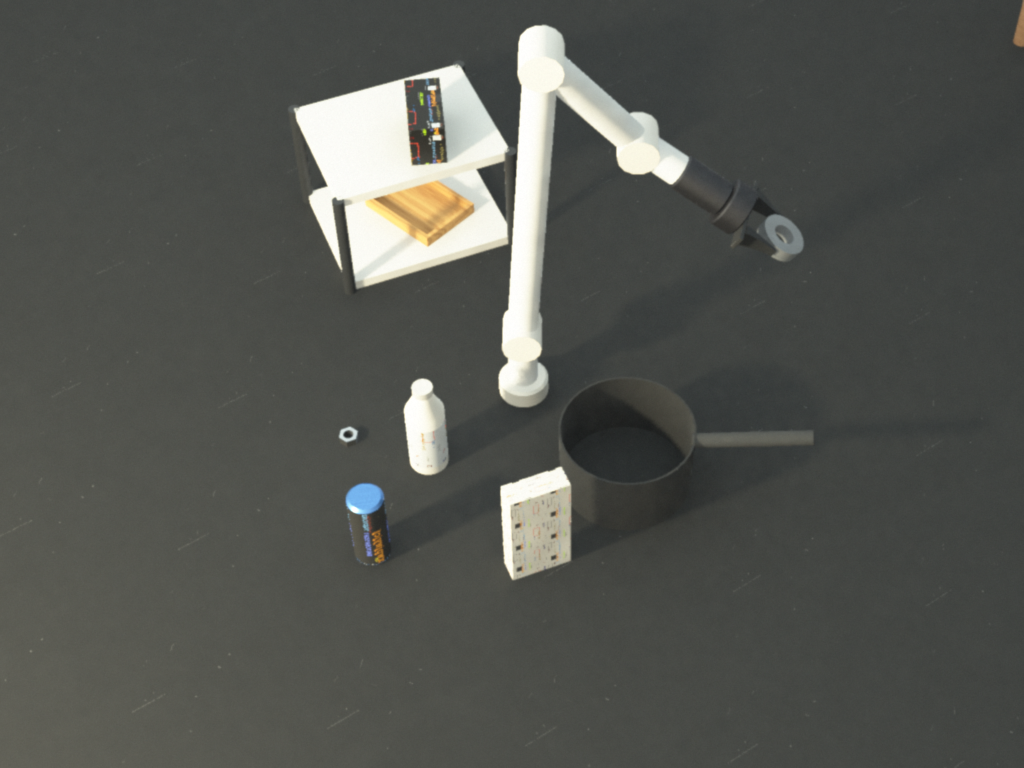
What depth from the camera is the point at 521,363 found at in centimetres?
256.5

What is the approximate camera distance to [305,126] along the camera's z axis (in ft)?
9.033

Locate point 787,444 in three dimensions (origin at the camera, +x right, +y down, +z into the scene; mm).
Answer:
(392, 86, 2402)

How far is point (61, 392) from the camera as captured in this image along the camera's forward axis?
2.668m

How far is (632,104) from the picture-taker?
307.9 centimetres

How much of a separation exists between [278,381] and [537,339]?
0.440 m

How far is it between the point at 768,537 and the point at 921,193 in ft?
2.587

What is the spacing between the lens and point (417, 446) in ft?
8.191

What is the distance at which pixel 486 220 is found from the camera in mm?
2870

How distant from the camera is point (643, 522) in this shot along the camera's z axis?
2.457 m

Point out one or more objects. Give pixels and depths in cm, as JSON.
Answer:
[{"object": "can", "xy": [368, 523], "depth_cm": 235.8}, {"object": "bottle", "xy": [426, 429], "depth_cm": 246.2}]

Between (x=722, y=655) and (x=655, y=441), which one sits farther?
(x=655, y=441)

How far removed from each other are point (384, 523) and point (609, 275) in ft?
2.161

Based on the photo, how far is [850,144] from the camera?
2.995m

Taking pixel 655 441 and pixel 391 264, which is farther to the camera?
pixel 391 264

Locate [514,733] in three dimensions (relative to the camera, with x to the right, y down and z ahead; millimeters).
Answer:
(3, 467, 2260)

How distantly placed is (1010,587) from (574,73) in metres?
0.954
